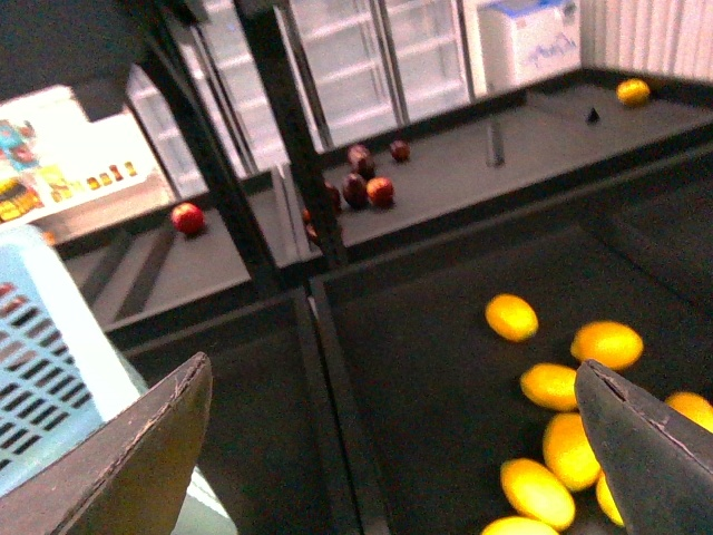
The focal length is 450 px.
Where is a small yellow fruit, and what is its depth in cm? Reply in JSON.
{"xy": [510, 317], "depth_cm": 69.5}
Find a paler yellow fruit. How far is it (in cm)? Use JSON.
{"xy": [609, 342], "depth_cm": 59.6}
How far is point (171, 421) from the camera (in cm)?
8.0
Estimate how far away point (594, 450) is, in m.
0.094
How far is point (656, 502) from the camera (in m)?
0.077
